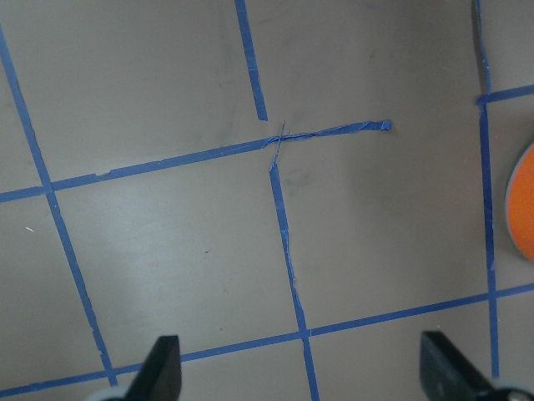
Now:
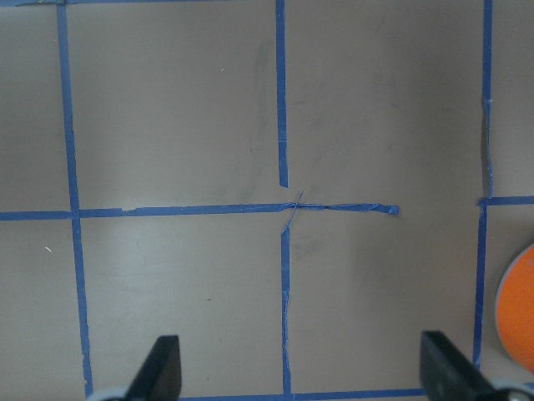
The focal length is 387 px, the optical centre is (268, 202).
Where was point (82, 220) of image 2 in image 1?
[56, 193]
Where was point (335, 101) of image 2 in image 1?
[304, 12]
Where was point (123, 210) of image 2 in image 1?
[97, 175]
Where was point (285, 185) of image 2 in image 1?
[265, 118]
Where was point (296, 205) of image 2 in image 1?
[280, 137]
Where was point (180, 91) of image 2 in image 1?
[129, 31]
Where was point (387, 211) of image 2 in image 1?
[379, 128]
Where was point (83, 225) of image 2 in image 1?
[59, 198]
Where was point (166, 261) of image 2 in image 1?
[154, 220]
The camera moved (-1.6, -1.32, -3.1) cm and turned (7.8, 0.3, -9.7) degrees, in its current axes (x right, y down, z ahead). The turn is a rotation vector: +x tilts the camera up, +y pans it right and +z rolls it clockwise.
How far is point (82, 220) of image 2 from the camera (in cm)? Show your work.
In image 1: (56, 193)
Lens distortion: small
Without the rotation = (56, 193) rotated by (-7.8, -0.3, 9.7) degrees = (54, 210)
Parallax in x = 54 - 82 = -28 px
Pixels from centre = 54 - 268 = -214 px
Depth = (focal length × move right - pixels from centre × move ahead) / parallax = (387 × (-1.6) - (-214) × (-3.1)) / (-28) = (-619.2 - 663.4) / (-28) = -1282.6 / (-28) = 45.8 cm
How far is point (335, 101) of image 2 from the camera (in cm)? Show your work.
In image 1: (304, 12)
Lens distortion: small
Without the rotation = (304, 12) rotated by (-7.8, -0.3, 9.7) degrees = (326, 81)
Parallax in y = 81 - 101 = -20 px
Pixels from centre = 81 - 202 = -121 px
Depth = (focal length × move down - pixels from centre × move ahead) / parallax = (387 × (-1.32) - (-121) × (-3.1)) / (-20) = (-510.84 - 375.1) / (-20) = -885.94 / (-20) = 44.3 cm
